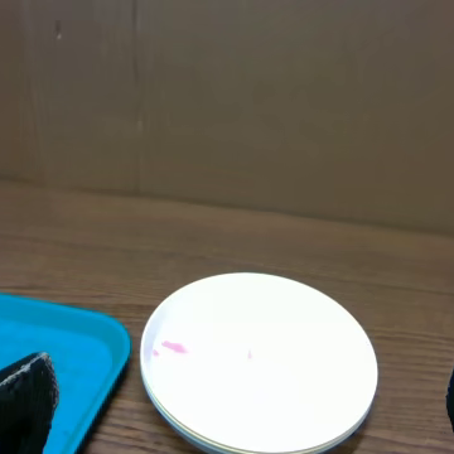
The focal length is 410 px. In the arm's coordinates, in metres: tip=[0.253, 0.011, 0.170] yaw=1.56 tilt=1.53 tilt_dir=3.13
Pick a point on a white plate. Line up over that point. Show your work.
White plate: at (252, 404)
Where the gripper would land: below the picture
Offset right in the picture ≈ 0.021 m
Offset up in the picture ≈ 0.135 m
Picture right, in the arm's axes = (cos(yaw), sin(yaw)) = (cos(1.56), sin(1.56)) = (0.011, 1.000)
Picture up, in the arm's axes = (-sin(yaw), cos(yaw)) = (-1.000, 0.011)
Move = offset right × picture right + offset up × picture up = 0.021 × (0.011, 1.000) + 0.135 × (-1.000, 0.011) = (-0.135, 0.022) m
Goal = tip + move = (0.253, 0.011) + (-0.135, 0.022) = (0.118, 0.033) m
Length of the move = √((-0.135)² + 0.022²) = 0.137 m
Lined up before the move (within 0.02 m)? 0.137 ≥ 0.02, so no
